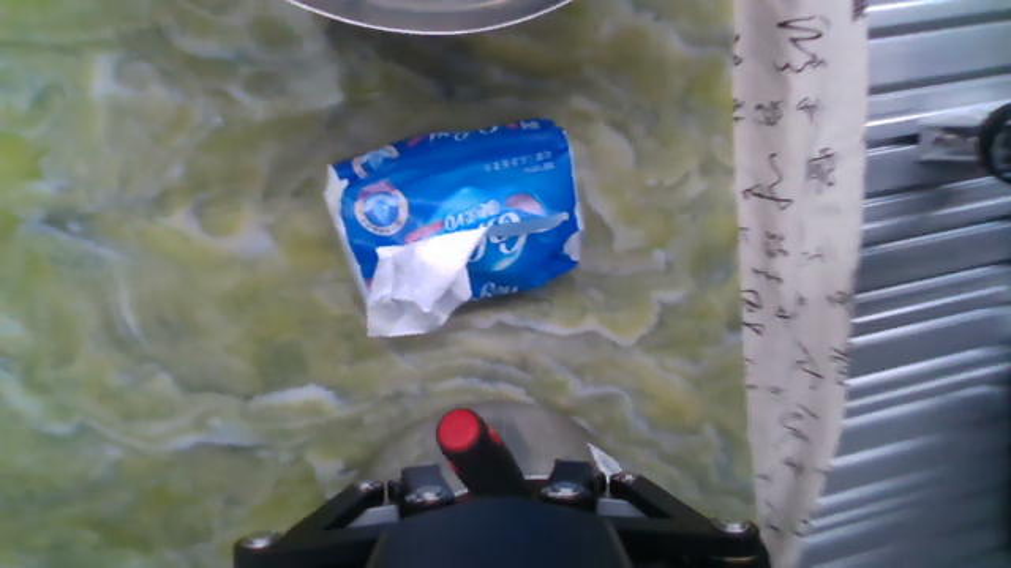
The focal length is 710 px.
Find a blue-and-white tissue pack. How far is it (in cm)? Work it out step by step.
Location: (458, 221)
Endpoints: (435, 133), (487, 297)
Size in the image = √((487 − 435)² + (297 − 133)²) = 172 px
Physical size ≈ 10.5 cm
Depth = focal length × physical size / size in the image = 710 × 10.5 / 172 = 43.3 cm
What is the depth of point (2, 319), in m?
0.458
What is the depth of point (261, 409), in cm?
50.0
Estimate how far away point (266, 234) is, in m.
0.466
